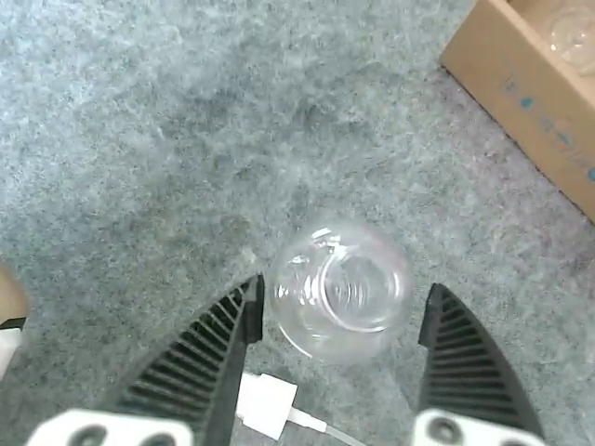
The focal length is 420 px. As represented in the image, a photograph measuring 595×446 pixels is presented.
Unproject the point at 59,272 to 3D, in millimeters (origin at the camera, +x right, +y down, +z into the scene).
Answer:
(-114, 23, 195)

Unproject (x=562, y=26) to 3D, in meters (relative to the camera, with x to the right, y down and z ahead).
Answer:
(0.146, -0.113, 0.239)

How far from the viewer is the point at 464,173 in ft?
0.715

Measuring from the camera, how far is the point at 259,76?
221 mm

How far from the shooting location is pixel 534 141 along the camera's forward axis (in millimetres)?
203

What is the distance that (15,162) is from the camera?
203 mm

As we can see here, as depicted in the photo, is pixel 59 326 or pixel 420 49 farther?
pixel 420 49

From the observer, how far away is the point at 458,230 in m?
0.212

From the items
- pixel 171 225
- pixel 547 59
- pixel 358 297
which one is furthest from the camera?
pixel 171 225

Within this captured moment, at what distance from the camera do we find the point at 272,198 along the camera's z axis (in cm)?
20.9

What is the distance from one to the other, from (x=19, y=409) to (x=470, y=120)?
256 millimetres

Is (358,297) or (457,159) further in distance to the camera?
(457,159)

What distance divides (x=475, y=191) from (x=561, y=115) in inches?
2.05

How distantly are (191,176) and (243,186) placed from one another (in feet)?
0.084

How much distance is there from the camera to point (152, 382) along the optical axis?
0.089 metres

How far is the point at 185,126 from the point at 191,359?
14.5 cm

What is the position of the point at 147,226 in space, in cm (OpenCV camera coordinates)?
(-7.6, 0.1, 20.2)

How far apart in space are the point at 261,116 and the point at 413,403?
6.21 inches

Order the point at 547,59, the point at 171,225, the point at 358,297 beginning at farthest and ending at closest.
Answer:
the point at 171,225, the point at 547,59, the point at 358,297

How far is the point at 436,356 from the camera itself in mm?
98

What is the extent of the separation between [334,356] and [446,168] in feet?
0.407

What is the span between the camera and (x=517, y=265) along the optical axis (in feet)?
0.690
